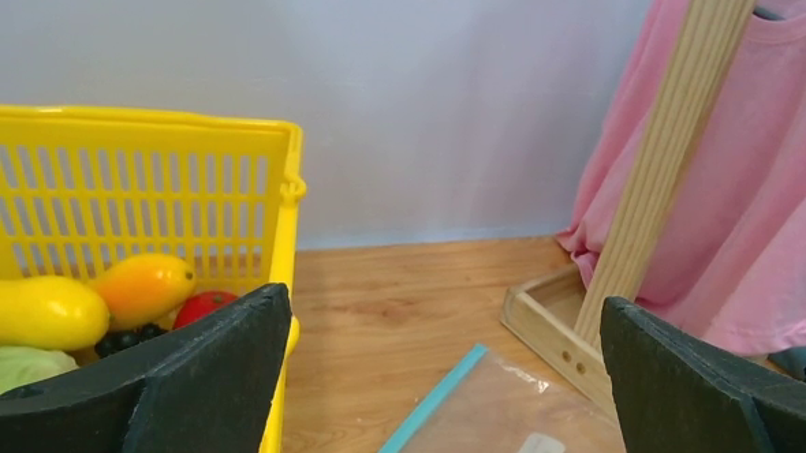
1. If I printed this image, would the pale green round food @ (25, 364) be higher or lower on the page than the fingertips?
The pale green round food @ (25, 364) is lower in the image.
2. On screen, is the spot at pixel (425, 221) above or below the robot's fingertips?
In the image, the spot at pixel (425, 221) is above the robot's fingertips.
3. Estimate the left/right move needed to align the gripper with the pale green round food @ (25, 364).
Best guess: 13.4 inches to the left.
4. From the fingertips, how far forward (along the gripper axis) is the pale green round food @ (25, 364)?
That'd be 4.1 inches.
